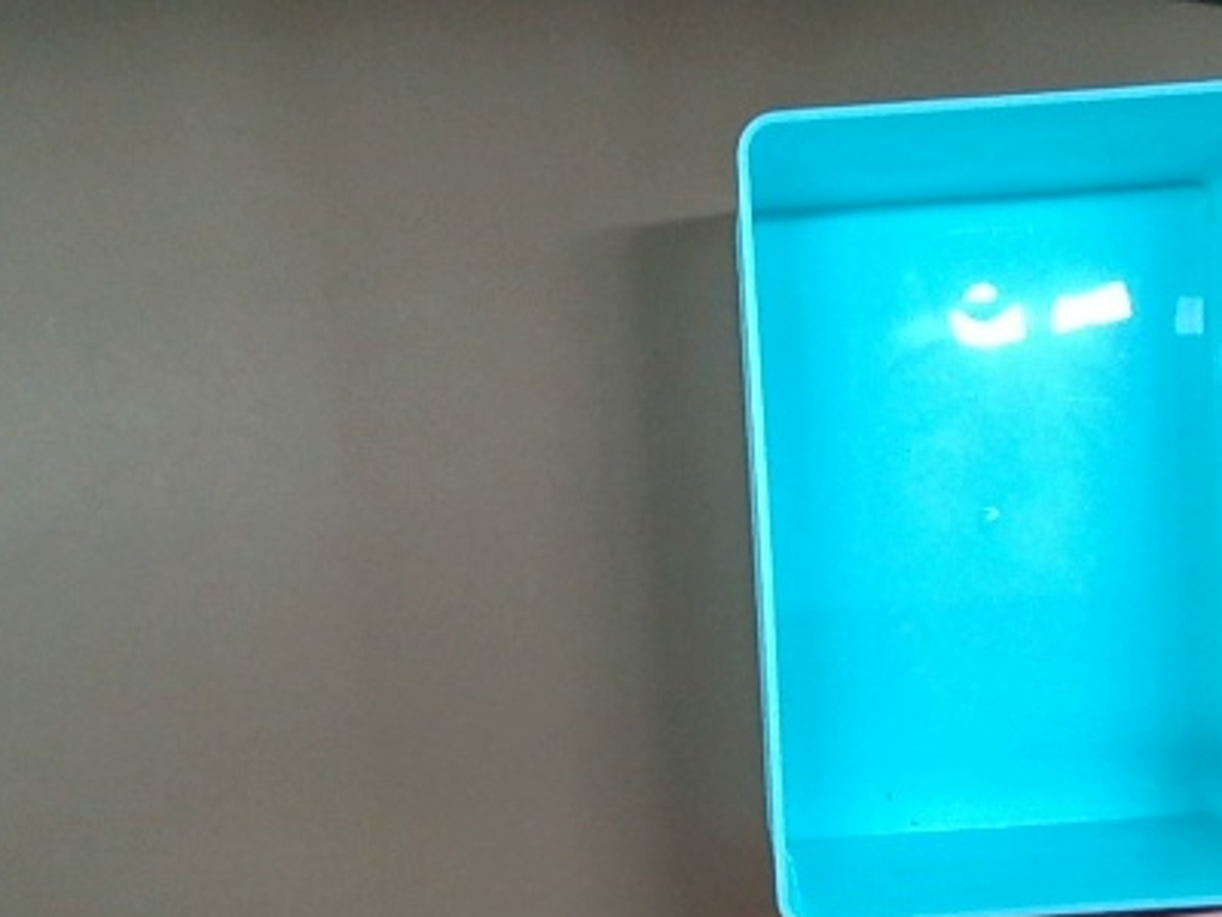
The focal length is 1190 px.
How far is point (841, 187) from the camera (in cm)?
51.7
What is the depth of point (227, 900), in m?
0.57
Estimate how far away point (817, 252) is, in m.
0.55
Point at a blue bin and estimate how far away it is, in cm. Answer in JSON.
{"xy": [1058, 328], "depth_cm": 54.7}
